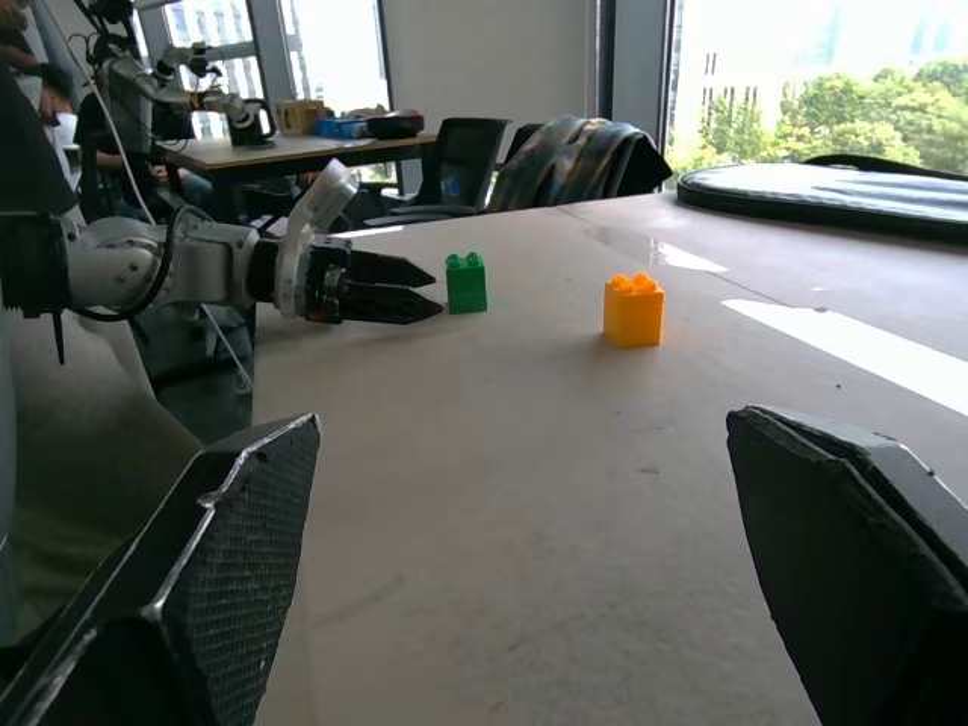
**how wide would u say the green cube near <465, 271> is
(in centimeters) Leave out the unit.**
2.9

